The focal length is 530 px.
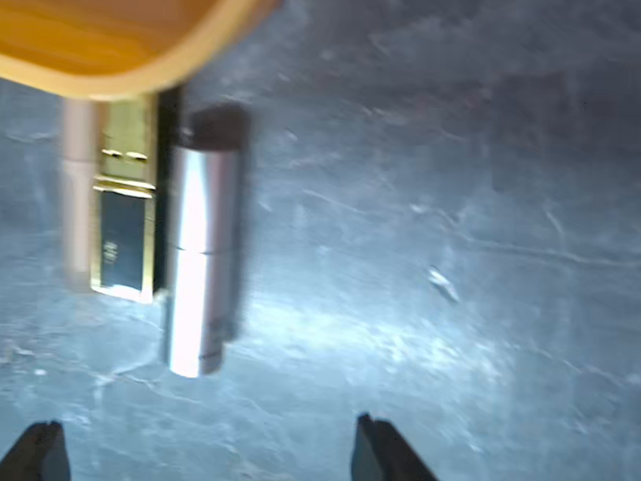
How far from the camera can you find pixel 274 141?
0.606ft

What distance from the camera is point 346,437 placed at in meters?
0.21

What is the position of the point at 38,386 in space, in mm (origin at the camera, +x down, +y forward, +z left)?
(62, 230, 128)

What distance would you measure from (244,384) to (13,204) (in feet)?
0.39

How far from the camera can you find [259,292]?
0.20m

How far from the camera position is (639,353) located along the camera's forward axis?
0.19 metres

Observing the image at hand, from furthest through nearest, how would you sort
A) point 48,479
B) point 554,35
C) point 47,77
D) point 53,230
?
1. point 53,230
2. point 554,35
3. point 47,77
4. point 48,479

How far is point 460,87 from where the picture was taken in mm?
172

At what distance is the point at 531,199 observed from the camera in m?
0.18

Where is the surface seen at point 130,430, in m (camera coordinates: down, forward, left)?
(0.074, 0.227, 0.082)

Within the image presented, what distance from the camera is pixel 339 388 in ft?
0.67

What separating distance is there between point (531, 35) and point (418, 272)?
76mm

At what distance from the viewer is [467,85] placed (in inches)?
6.73

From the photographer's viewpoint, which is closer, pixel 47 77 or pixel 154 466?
pixel 47 77

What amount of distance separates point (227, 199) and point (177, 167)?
0.064 feet

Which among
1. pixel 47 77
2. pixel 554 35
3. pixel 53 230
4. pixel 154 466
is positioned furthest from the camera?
pixel 154 466

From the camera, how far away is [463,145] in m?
0.18

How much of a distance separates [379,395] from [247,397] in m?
0.05

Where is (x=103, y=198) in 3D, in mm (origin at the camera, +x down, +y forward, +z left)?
(-13, 176, 77)

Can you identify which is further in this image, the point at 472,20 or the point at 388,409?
the point at 388,409

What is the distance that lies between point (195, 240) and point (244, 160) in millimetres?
33

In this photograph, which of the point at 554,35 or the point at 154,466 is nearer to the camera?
the point at 554,35
